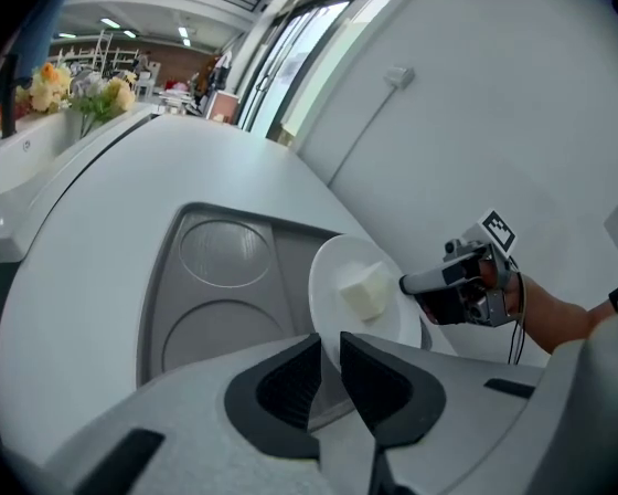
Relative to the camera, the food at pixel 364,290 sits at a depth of 14 cm.
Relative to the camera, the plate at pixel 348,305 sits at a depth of 14 cm.
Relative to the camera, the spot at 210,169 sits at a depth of 30 cm.
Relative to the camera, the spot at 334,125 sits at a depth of 66 cm.
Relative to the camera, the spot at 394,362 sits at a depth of 6 cm.
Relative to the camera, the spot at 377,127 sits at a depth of 52 cm.
